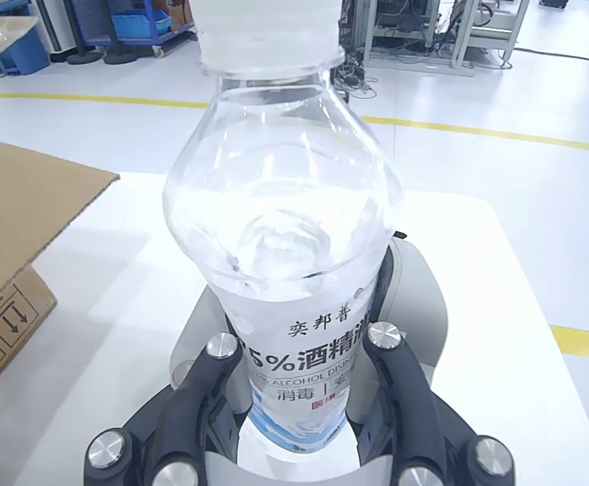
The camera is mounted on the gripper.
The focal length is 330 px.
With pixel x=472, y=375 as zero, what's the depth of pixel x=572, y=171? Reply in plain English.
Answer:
Seen from the camera, pixel x=572, y=171 lies further off than pixel x=472, y=375 by about 140.7 cm.
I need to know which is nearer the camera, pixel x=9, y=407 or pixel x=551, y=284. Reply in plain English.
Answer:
Weighing pixel x=9, y=407 against pixel x=551, y=284 for camera distance, the nearer is pixel x=9, y=407.
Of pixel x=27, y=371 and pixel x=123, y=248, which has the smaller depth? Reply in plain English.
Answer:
In the depth comparison of pixel x=27, y=371 and pixel x=123, y=248, the closer one is pixel x=27, y=371.
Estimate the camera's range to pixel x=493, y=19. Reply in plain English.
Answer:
Along the camera's viewing axis, pixel x=493, y=19 is 293.8 cm out.
